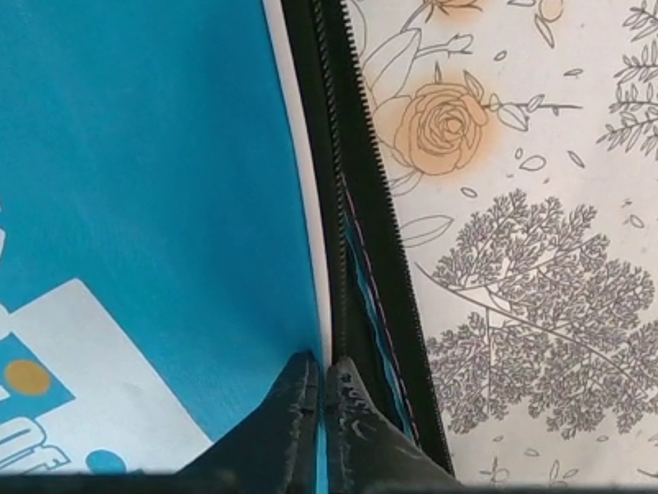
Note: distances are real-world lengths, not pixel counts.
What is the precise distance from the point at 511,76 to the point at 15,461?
174mm

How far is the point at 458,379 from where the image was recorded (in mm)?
219

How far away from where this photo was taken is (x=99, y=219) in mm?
146

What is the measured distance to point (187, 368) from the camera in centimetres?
16.0

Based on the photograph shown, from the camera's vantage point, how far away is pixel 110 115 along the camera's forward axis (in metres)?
0.138

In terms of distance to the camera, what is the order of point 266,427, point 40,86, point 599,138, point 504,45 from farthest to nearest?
1. point 599,138
2. point 504,45
3. point 40,86
4. point 266,427

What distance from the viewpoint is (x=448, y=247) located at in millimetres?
198

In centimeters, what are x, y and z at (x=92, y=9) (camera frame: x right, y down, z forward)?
(-4.7, -4.8, 13.1)

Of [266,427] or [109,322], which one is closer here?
[266,427]

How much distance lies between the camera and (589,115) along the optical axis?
0.195 m

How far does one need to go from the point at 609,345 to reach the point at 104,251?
0.182 metres

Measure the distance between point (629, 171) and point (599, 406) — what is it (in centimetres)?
9.5

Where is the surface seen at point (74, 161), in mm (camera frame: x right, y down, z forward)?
(-56, -19, 142)

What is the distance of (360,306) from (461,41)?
7.6 centimetres

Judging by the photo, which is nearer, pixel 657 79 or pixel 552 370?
pixel 657 79

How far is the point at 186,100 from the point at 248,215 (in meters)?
0.028

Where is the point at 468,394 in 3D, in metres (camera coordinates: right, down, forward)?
(0.049, 0.052, 0.223)

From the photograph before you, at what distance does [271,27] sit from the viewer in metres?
0.132

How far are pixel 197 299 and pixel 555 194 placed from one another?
0.118m

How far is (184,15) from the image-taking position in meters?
0.131

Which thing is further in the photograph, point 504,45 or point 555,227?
point 555,227

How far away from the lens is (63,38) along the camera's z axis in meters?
0.132

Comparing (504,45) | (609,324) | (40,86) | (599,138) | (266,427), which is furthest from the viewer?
(609,324)
